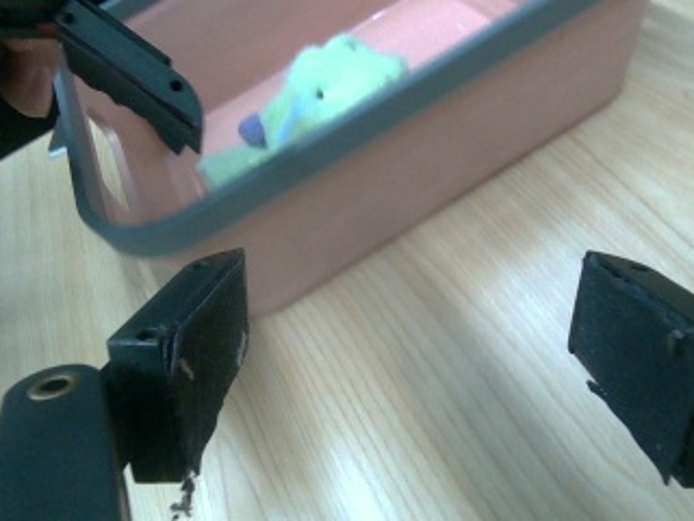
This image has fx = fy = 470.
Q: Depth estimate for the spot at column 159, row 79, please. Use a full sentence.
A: Relative to the camera, the spot at column 159, row 79 sits at a depth of 4.8 in.
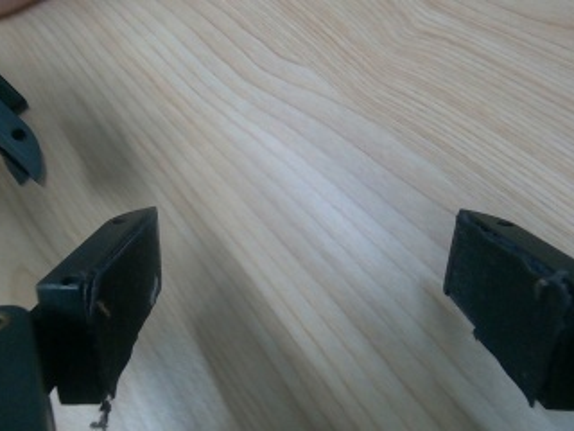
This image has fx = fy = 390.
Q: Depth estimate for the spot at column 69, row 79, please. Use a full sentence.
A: Relative to the camera, the spot at column 69, row 79 sits at a depth of 6.7 in.
